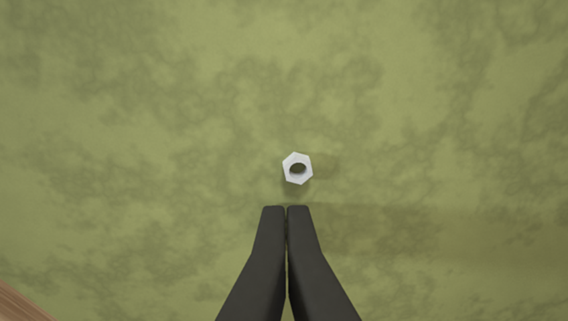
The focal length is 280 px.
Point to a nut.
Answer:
[300,175]

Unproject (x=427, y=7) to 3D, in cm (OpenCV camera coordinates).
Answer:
(4.4, -4.7, 8.5)

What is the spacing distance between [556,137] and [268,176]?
109mm

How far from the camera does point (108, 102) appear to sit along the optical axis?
0.091 meters

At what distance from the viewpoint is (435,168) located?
106mm

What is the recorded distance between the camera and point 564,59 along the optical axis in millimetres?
93

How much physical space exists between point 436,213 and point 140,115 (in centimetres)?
11.8

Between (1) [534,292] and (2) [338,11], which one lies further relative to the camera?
(1) [534,292]

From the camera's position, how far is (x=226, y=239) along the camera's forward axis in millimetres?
113

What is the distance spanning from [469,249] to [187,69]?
13.5cm

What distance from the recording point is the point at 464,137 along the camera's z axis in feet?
0.334

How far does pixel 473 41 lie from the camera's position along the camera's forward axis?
89 millimetres

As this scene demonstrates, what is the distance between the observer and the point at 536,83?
0.314 ft

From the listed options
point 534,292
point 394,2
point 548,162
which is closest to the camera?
point 394,2

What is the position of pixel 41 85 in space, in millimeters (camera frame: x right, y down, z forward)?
(-76, -24, 88)

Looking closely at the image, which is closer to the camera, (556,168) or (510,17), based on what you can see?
(510,17)

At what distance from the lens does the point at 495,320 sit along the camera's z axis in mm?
141
